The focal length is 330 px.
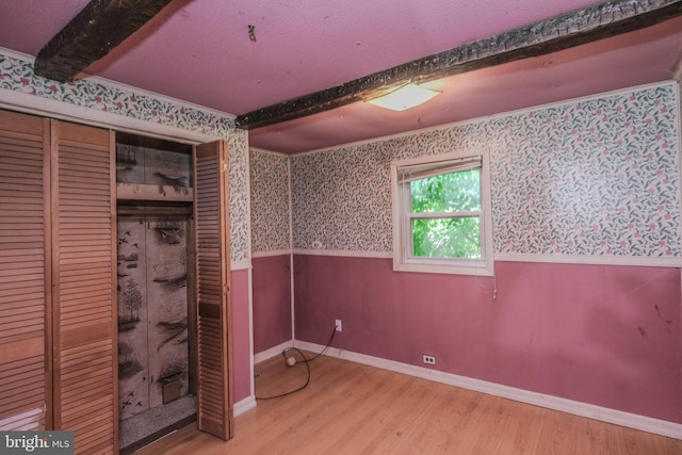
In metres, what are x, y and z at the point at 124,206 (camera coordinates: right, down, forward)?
(-1.57, -0.15, 2.41)

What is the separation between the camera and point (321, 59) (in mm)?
1726

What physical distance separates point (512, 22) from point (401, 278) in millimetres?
2243

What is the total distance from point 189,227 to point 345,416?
6.38 ft

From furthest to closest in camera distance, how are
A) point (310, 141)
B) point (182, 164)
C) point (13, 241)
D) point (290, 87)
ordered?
point (310, 141)
point (182, 164)
point (290, 87)
point (13, 241)

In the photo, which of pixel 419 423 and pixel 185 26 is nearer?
pixel 185 26

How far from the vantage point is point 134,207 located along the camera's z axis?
7.99ft

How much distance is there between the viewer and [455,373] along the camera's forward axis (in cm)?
292

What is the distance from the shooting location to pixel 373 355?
3.40 m

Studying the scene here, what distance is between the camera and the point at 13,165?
5.28 ft

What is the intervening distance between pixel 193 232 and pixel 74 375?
3.84 feet

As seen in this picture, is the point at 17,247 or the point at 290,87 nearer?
the point at 17,247

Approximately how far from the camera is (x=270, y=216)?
3.77m

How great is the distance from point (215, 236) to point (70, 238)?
76cm

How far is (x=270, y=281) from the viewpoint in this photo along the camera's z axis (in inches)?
147

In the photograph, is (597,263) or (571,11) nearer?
(571,11)

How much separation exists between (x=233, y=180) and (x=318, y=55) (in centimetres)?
127

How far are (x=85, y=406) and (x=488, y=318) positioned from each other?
9.10ft

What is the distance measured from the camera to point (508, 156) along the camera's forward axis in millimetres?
2658

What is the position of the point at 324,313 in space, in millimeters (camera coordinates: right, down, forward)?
(-187, 975, 3756)

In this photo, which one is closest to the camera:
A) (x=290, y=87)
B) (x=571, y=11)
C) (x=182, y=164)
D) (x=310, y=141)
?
(x=571, y=11)

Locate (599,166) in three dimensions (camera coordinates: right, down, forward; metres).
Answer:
(1.81, -0.43, 2.33)

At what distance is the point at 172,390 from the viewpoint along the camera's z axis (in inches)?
104
